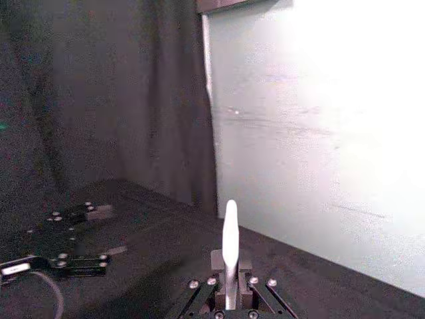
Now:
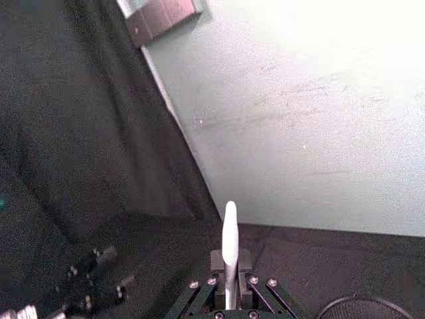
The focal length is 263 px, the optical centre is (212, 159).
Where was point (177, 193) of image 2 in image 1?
[184, 178]
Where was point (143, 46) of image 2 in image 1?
[205, 15]
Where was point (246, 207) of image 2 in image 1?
[248, 217]
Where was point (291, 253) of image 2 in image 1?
[309, 283]
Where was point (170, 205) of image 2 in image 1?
[173, 187]
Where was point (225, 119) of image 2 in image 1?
[263, 119]
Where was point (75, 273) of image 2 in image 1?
[58, 221]
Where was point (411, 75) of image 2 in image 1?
out of view
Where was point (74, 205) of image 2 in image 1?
[77, 151]
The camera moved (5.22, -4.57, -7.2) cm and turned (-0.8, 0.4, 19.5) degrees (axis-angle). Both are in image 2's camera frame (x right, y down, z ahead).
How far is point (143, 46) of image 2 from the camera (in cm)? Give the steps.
Same point in image 1: (205, 15)
Lens distortion: small
With the camera's turn undone = (205, 15) rotated by (0.8, -0.4, -19.5) degrees = (154, 21)
Shift in y = 21 - 46 = -25 px
Pixels from centre = 21 - 159 = -138 px
Depth = (focal length · move down - pixels from centre · move ahead) / shift = (263 · (-4.57) - (-138) · (-7.2)) / (-25) = (-1201.91 - 993.6) / (-25) = -2195.51 / (-25) = 87.8 cm
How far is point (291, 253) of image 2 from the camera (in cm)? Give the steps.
Same point in image 1: (309, 283)
Lens distortion: small
With the camera's turn undone = (309, 283) rotated by (0.8, -0.4, -19.5) degrees = (341, 240)
Shift in x = 341 - 291 = 50 px
Pixels from centre = 341 - 212 = 129 px
Depth = (focal length · move right - pixels from centre · move ahead) / shift = (263 · 5.22 - 129 · (-7.2)) / 50 = (1372.86 - (-928.8)) / 50 = 2301.66 / 50 = 46.0 cm
